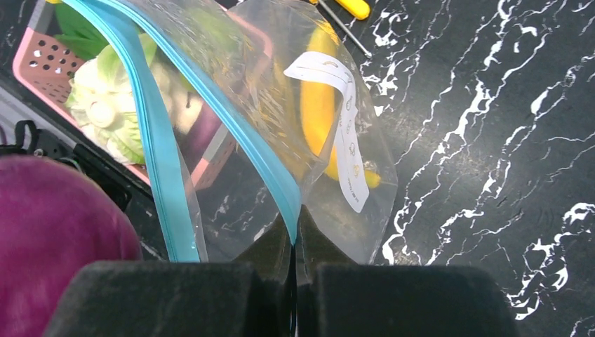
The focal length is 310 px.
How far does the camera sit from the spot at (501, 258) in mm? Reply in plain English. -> The camera sees the spot at (501, 258) at a depth of 345 mm.
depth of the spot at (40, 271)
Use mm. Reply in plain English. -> The image puts the spot at (40, 271) at a depth of 74 mm.
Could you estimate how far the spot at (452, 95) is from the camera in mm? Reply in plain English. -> The image puts the spot at (452, 95) at a depth of 345 mm.
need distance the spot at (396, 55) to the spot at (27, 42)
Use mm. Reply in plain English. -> The real-world distance between the spot at (396, 55) and the spot at (27, 42) is approximately 454 mm.
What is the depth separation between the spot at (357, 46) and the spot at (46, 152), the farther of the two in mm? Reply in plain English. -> The extra depth of the spot at (46, 152) over the spot at (357, 46) is 119 mm.
